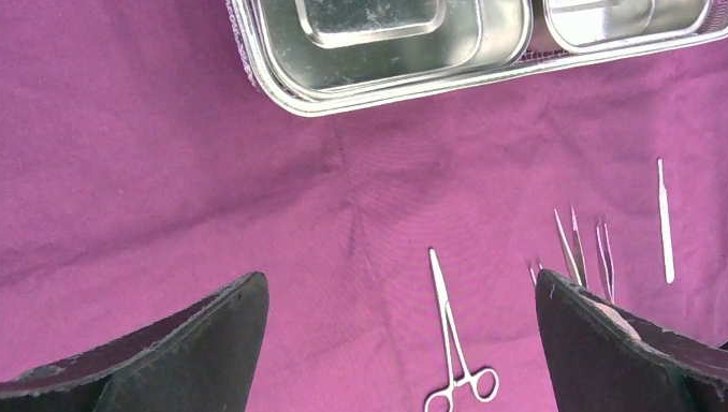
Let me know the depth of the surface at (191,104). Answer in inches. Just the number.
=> 10.4
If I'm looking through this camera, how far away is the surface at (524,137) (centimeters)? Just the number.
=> 34.0
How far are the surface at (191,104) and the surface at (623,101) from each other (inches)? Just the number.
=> 12.9
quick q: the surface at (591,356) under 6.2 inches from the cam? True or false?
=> True
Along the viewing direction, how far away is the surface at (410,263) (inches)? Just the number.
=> 12.7
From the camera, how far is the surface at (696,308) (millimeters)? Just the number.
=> 442
